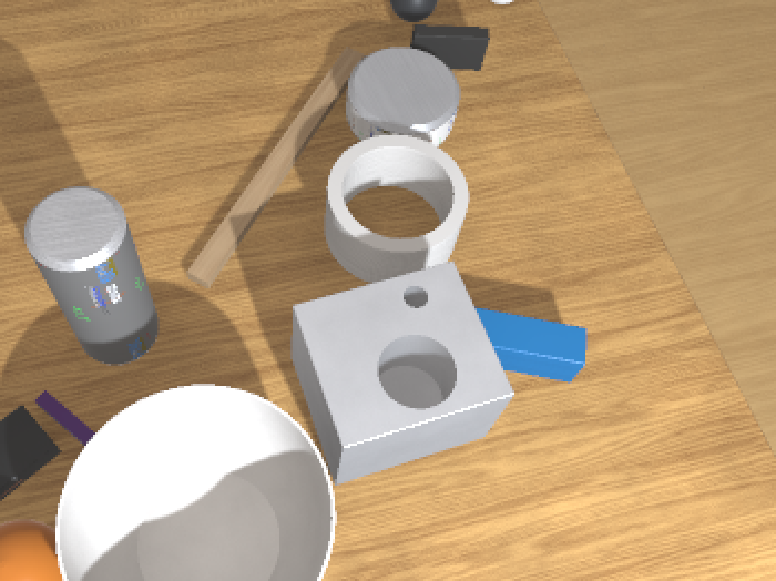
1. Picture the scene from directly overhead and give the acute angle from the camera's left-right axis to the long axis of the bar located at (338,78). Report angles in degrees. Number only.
64
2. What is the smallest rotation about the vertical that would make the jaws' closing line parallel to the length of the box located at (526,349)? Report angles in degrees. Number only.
10
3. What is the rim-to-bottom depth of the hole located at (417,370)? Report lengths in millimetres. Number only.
47
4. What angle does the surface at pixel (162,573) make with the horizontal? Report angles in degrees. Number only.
0
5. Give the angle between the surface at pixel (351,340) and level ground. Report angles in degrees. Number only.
0
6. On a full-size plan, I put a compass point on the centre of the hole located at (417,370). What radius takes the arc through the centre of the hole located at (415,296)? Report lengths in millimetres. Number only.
47
